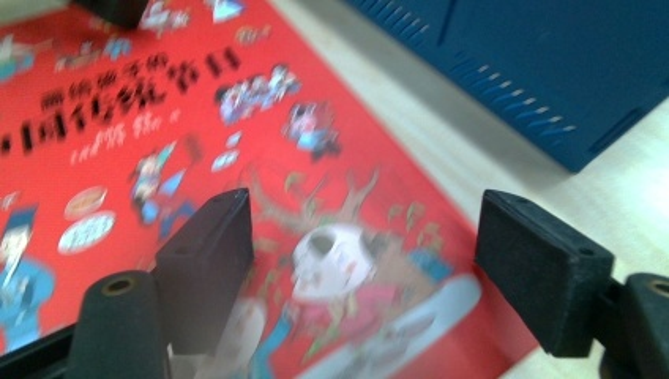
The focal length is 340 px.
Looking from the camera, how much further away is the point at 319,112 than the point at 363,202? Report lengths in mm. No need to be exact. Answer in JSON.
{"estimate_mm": 31}

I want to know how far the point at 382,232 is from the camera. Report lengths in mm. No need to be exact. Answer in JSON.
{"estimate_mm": 103}

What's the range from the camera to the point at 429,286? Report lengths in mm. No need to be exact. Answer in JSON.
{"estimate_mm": 95}

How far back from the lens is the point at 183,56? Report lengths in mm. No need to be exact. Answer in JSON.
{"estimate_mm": 162}

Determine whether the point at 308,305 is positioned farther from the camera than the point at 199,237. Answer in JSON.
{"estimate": true}

